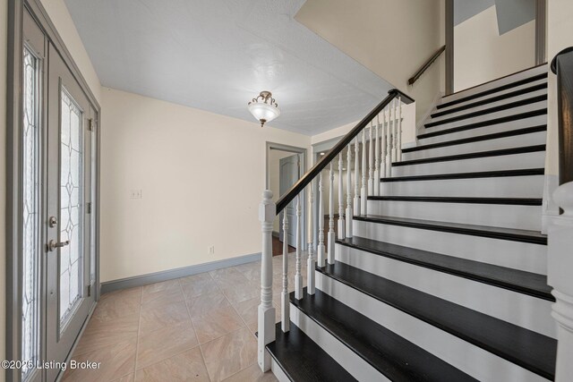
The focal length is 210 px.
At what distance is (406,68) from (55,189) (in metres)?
3.49

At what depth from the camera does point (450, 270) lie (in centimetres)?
110

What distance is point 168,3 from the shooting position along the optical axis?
1331 millimetres

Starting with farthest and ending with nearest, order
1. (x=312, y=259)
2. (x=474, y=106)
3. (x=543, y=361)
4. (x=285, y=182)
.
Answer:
(x=285, y=182) → (x=474, y=106) → (x=312, y=259) → (x=543, y=361)

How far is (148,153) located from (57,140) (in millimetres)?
1286

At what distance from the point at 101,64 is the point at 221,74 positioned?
1.08 m

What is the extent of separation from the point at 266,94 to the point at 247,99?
345 millimetres

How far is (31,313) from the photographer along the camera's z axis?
108 cm

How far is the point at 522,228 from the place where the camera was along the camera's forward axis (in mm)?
1209

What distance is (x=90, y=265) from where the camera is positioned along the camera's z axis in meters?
2.03

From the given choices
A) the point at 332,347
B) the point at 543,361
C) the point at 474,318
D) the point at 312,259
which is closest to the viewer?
the point at 543,361

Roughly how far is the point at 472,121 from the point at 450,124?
0.65ft

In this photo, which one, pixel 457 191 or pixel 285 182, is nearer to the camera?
pixel 457 191

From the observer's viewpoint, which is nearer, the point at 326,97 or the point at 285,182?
the point at 326,97

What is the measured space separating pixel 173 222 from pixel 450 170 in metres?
3.10

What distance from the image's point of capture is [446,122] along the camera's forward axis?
2.38 meters

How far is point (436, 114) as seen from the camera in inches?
105

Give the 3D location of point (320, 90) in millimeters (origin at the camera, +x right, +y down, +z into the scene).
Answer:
(390, -1165, 2410)

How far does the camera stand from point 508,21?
138 inches

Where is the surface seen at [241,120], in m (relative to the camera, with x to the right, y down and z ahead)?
(-0.71, -1.12, 3.28)

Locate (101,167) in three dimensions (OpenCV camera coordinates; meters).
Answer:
(-2.04, -0.26, 2.29)

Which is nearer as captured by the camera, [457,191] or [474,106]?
[457,191]

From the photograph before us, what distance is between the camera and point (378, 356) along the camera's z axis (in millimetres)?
999
